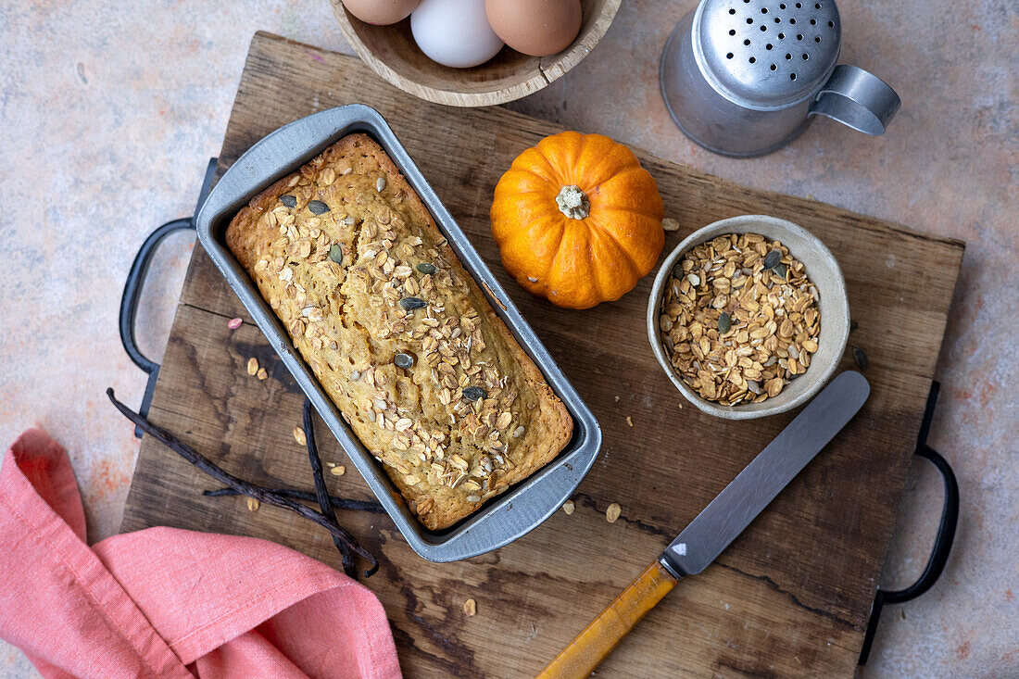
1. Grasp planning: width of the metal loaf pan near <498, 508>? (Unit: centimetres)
Around 11.4 centimeters.
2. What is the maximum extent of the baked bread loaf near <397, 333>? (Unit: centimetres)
Around 19.8 centimeters.
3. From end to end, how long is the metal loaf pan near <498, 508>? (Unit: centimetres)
Around 24.4 centimeters.
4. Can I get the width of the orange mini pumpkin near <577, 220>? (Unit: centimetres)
Around 9.5 centimeters.
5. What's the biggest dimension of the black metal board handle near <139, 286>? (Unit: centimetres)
Around 18.1 centimeters.
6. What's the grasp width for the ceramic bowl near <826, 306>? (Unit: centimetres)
Around 11.2 centimeters.
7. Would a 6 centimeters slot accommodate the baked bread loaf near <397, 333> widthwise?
No.
